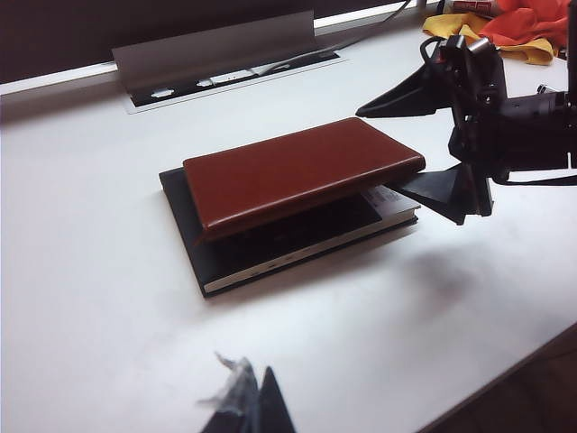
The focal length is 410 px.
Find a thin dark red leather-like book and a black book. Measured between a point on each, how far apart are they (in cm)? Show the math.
Thin dark red leather-like book: at (247, 187), depth ≈ 41.2 cm
Black book: at (233, 261), depth ≈ 38.3 cm
Offset across the image ≈ 7.2 cm
Depth offset = 41.2 - 38.3 = 2.9 cm
Straight-line distance = sqrt(offset across the image^2 + depth offset^2) = sqrt(7.2^2 + 2.9^2) = 7.8 cm
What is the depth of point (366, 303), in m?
0.378
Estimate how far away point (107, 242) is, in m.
0.429
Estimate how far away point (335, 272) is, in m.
0.402
